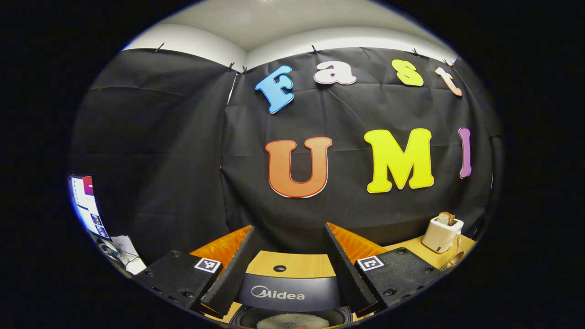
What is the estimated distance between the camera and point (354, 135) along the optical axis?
1.763ft

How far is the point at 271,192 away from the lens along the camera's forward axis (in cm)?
61.4

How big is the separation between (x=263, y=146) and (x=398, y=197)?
652mm

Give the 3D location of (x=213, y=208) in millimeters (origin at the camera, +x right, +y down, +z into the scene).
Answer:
(-403, 247, 640)

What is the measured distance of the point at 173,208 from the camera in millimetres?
490

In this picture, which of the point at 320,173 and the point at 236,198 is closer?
the point at 320,173

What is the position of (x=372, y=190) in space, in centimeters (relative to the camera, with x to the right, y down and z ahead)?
(31.6, 10.9, 49.9)

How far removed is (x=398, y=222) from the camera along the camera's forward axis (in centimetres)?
44.4

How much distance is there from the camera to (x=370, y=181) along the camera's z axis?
505 millimetres

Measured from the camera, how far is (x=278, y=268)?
1.519 feet

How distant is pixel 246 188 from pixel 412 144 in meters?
0.764

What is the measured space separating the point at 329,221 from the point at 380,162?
335mm

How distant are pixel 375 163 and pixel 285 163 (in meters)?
0.373

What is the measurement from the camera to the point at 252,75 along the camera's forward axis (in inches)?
30.09

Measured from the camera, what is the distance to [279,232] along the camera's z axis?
599 mm

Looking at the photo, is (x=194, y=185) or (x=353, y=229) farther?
(x=194, y=185)

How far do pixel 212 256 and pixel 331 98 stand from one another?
706mm

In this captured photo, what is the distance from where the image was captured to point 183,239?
483mm

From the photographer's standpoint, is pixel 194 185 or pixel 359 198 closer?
pixel 359 198

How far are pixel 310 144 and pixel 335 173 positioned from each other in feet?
0.554

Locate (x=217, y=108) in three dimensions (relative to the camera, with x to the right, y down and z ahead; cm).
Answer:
(-43.0, -37.7, 70.7)
